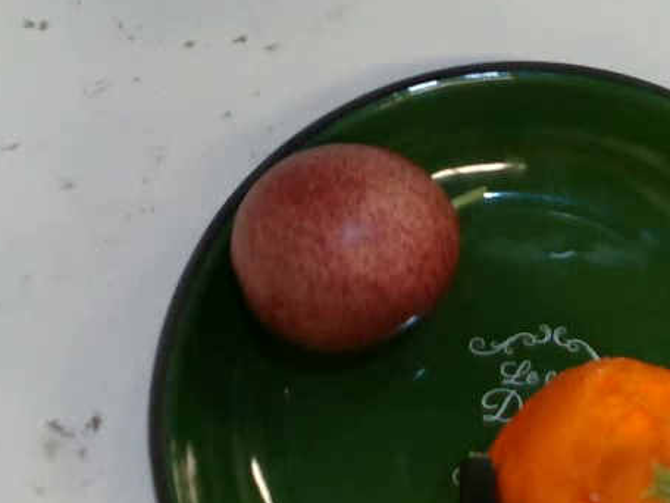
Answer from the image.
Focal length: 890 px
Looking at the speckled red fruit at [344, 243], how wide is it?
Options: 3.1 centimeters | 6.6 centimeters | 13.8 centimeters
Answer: 6.6 centimeters
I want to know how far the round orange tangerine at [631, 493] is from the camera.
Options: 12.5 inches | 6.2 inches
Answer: 6.2 inches
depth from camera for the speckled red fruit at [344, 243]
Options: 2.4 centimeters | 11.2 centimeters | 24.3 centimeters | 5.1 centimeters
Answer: 24.3 centimeters
